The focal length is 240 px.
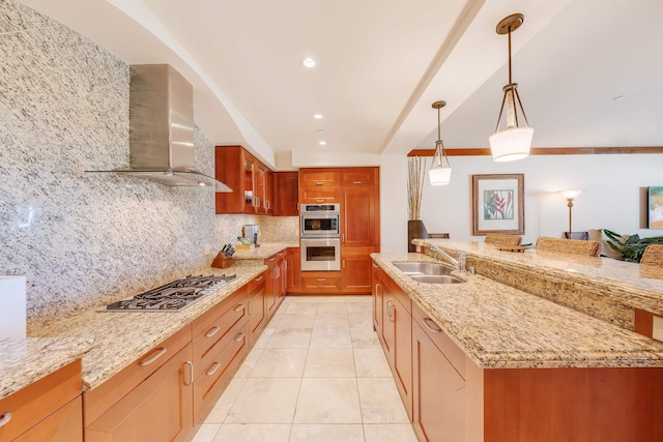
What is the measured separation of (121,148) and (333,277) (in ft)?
10.4

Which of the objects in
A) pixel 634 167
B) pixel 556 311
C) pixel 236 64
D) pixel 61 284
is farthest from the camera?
pixel 634 167

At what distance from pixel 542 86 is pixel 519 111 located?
1.80 ft

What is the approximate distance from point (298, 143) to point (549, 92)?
118 inches

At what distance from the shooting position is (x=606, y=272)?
1.04m

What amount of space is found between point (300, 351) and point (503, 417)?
195cm

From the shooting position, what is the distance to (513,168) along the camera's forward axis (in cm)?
455

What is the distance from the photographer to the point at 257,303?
2.49 meters

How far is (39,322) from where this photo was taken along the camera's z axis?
1085mm

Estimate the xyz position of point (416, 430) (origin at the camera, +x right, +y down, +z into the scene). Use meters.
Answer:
(0.48, 1.17, 1.36)

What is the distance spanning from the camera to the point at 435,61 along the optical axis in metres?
1.77

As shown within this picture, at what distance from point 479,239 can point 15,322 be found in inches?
212

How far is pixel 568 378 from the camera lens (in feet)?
2.36

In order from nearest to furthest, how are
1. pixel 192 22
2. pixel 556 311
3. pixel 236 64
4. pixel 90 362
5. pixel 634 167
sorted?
pixel 90 362, pixel 556 311, pixel 192 22, pixel 236 64, pixel 634 167

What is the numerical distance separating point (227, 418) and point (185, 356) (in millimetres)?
667

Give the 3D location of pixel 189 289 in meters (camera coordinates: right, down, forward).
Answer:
(-0.95, 0.46, 1.62)

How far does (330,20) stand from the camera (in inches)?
57.1

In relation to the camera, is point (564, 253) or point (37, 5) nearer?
point (37, 5)

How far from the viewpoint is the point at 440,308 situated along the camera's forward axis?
1.03m

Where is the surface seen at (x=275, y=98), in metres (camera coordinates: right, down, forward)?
(-0.55, -1.20, 2.38)

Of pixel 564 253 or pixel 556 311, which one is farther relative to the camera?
pixel 564 253

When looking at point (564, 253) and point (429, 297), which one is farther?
point (564, 253)

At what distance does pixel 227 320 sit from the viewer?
175 cm
